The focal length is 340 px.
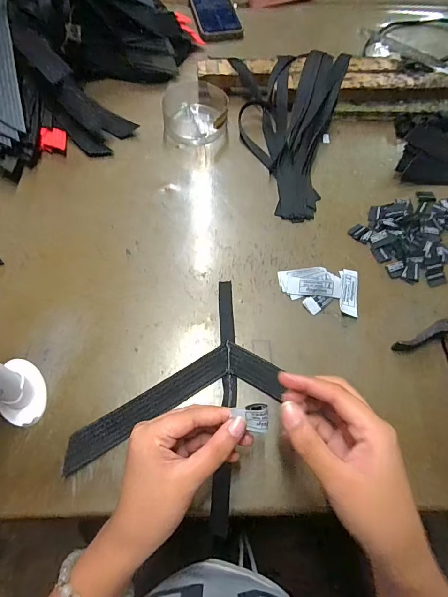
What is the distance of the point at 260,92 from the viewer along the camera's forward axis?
1.764ft

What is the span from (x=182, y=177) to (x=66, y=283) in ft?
0.727

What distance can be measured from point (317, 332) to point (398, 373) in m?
0.097

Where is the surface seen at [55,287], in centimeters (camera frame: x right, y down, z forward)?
(-20.5, -1.3, 41.6)

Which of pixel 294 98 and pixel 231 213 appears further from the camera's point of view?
pixel 294 98

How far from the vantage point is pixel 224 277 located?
42.7 centimetres

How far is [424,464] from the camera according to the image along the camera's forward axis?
0.351m

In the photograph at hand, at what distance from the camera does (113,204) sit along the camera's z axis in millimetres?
474

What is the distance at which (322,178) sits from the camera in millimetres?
501

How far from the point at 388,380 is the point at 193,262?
10.41 inches

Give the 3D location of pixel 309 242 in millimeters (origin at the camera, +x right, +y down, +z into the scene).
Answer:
(113, -74, 455)

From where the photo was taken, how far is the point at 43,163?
1.619 ft

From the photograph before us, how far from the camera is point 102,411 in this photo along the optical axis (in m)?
0.360

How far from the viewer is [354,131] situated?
545 millimetres

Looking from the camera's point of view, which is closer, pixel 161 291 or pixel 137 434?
pixel 137 434

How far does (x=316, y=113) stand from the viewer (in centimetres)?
51.4

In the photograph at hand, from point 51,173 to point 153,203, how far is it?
15.7 cm

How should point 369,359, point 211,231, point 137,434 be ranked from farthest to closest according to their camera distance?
point 211,231, point 369,359, point 137,434

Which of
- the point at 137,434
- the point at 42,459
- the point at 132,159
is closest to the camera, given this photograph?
the point at 137,434

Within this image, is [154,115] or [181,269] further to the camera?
[154,115]

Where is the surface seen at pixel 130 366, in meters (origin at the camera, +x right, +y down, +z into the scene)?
(-0.103, 0.075, 0.379)

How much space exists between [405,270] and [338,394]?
0.258m

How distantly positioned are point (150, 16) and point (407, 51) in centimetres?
41.9
